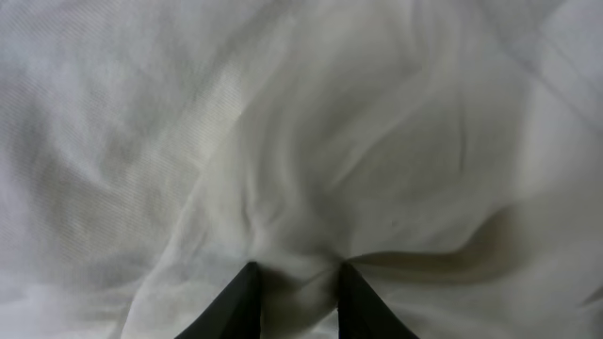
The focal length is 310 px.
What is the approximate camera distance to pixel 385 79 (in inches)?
2.98

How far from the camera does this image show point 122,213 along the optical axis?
0.084 m

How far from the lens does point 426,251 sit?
0.101 metres

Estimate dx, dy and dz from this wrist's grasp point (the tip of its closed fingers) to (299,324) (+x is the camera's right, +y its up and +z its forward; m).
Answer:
(0.000, -0.018, 0.007)

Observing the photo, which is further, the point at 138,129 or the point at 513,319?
the point at 513,319

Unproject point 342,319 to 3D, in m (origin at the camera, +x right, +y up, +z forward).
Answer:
(0.011, -0.042, 0.086)

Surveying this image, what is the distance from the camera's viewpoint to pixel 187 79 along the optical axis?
73 millimetres

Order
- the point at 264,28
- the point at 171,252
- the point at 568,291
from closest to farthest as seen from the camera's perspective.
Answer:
the point at 264,28 < the point at 171,252 < the point at 568,291

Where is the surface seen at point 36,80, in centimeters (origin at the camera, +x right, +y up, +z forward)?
(-6.1, 2.1, 6.9)

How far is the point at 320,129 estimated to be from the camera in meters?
0.080

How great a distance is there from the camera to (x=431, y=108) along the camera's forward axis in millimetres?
81

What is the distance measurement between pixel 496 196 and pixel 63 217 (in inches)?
5.00

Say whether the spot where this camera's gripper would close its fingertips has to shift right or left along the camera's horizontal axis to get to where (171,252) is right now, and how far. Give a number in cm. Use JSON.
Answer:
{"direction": "left", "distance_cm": 3.8}

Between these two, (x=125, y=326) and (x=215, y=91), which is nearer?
(x=215, y=91)

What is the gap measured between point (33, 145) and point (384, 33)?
0.295ft

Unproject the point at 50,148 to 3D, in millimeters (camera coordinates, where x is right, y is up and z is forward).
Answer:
(-63, 6, 76)

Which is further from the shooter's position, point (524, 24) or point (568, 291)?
point (568, 291)

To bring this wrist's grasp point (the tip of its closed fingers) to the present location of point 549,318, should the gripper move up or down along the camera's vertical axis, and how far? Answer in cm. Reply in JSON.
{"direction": "down", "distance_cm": 2.5}

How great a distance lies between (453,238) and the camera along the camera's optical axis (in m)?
0.100

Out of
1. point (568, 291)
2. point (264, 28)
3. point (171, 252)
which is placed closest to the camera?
point (264, 28)

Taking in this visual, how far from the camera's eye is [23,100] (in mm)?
71

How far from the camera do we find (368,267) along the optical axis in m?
0.101

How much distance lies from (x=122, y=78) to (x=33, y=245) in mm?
56

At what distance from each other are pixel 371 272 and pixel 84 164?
0.090 m

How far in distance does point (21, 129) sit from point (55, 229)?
1.13 inches

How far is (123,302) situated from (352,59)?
3.97 inches

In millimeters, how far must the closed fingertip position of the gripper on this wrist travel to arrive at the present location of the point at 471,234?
58
